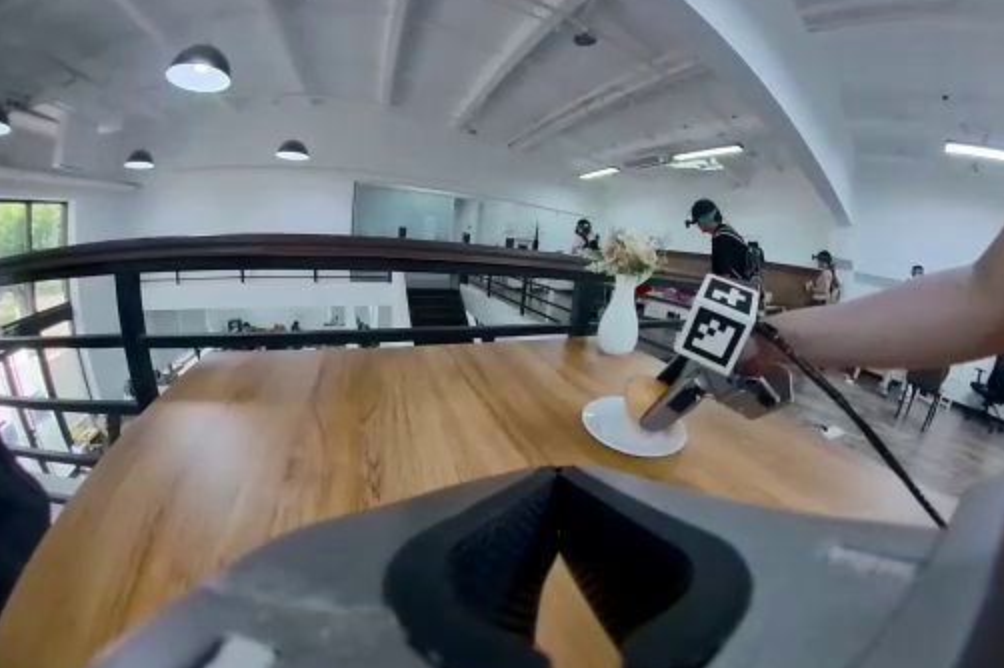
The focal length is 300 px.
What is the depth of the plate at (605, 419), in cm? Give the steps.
Real size: about 14.6 cm
Edges: (584, 409), (678, 449)
Size in pixels = sqrt((678 - 584)^2 + (449 - 409)^2) = 102 px
Depth = focal length * real size / size in pixels = 300 * 14.6 / 102 = 42.9 cm
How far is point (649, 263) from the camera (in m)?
0.659
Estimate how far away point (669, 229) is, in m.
5.404
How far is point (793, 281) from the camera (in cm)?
369.8
